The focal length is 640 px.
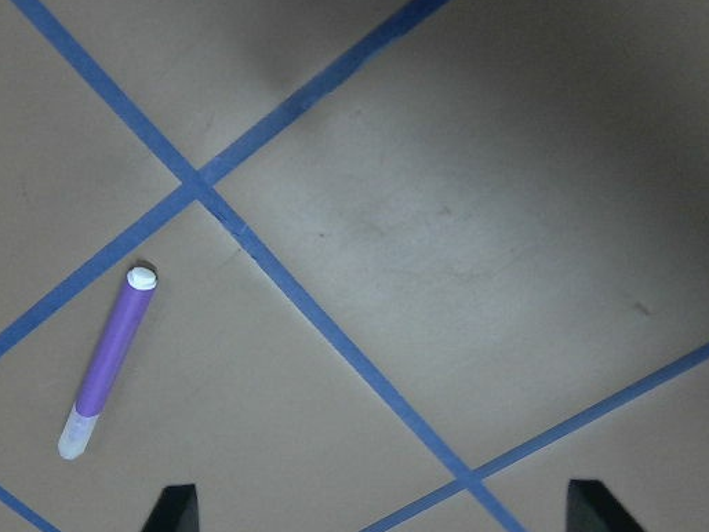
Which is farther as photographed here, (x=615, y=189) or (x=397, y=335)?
(x=397, y=335)

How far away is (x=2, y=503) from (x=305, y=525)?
0.640 ft

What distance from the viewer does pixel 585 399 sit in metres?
0.366

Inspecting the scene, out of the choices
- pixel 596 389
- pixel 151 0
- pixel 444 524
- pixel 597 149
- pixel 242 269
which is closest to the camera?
pixel 151 0

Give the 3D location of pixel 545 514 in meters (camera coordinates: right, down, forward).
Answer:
(0.119, 0.155, 0.403)

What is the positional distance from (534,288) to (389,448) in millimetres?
129

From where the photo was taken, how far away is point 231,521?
406mm

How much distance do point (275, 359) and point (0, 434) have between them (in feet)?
0.580

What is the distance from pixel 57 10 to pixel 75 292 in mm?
141

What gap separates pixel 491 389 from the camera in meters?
0.363

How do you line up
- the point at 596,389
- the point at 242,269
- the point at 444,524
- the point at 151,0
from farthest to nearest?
1. the point at 444,524
2. the point at 596,389
3. the point at 242,269
4. the point at 151,0

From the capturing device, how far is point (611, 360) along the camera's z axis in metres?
0.354

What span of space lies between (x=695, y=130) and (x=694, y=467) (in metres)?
0.207

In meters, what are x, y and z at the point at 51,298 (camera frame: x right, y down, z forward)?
(-0.162, 0.017, 0.335)

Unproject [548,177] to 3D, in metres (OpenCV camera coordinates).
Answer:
(0.092, -0.042, 0.309)

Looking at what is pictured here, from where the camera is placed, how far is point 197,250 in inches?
12.77

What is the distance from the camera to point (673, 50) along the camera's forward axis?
0.934ft

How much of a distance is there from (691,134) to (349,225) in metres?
0.163

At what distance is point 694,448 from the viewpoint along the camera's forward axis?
380mm

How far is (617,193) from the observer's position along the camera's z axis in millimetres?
313

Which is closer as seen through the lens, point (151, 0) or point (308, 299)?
point (151, 0)

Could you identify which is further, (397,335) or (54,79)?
(397,335)

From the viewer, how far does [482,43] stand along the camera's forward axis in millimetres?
283
